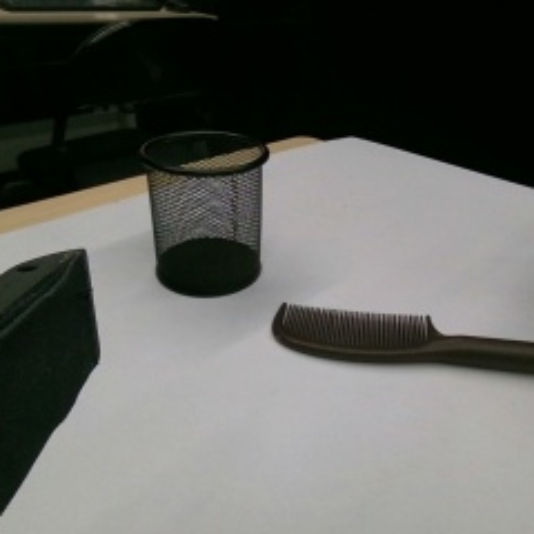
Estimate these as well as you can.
how long is the cup at pixel x=196, y=208
=> 12.5 cm
Is the cup at pixel x=196, y=208's width under 3.1 cm?
=> No
What is the distance between the camera and the cup at pixel x=196, y=208?
=> 32.0 cm
